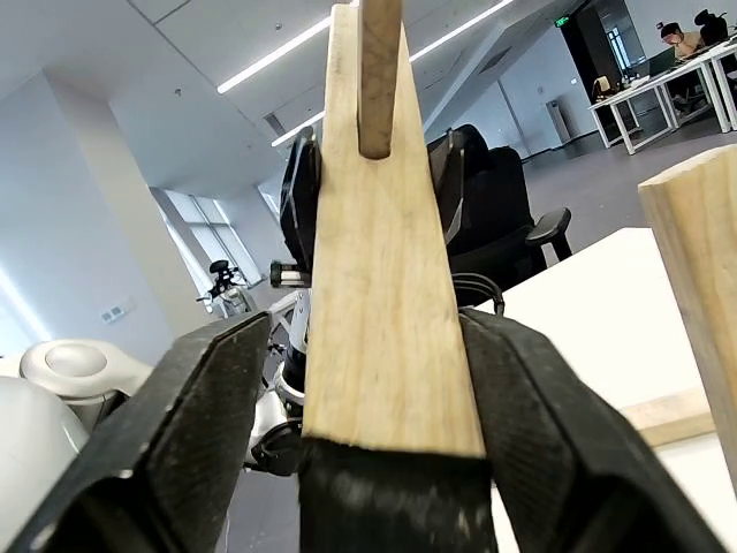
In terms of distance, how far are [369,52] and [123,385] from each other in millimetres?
298

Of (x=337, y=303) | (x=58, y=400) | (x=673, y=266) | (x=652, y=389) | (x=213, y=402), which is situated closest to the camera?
(x=213, y=402)

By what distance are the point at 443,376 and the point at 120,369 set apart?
0.985ft

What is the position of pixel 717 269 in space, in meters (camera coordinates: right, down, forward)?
(0.153, -0.013, 0.150)

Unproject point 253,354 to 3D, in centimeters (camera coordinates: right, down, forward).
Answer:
(-2.8, 1.4, 8.8)

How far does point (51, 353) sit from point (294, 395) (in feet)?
0.60

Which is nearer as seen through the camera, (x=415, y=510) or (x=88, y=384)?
(x=415, y=510)

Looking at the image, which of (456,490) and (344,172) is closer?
(456,490)

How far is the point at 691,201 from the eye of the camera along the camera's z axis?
0.15 meters

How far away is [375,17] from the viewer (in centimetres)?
9.4

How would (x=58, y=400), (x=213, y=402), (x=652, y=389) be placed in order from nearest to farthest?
(x=213, y=402) < (x=58, y=400) < (x=652, y=389)

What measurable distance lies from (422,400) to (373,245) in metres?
0.04

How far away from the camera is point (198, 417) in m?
0.06

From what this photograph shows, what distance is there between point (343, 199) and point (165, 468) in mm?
81

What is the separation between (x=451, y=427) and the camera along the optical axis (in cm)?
7.5

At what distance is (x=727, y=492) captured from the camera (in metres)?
0.23

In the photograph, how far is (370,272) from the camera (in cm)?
9.6

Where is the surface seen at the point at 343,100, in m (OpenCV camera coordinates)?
(-0.008, -0.078, 0.138)

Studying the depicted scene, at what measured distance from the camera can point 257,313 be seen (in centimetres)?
9.3

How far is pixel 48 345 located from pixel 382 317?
0.974 feet

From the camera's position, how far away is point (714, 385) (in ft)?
0.53

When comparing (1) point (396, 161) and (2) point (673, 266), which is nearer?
(1) point (396, 161)

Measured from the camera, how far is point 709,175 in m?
0.15
